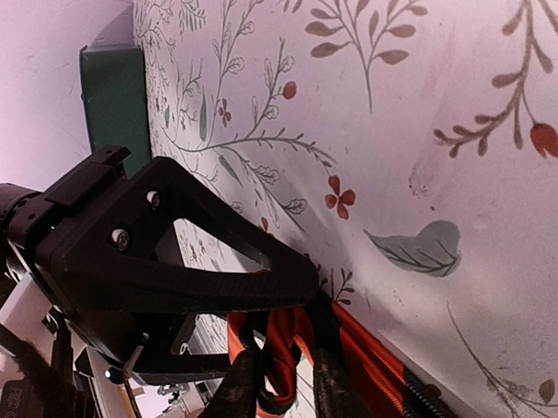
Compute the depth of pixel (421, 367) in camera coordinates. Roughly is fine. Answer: 7cm
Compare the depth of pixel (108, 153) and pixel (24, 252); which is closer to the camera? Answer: pixel (24, 252)
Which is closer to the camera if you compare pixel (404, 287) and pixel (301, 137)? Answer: pixel (404, 287)
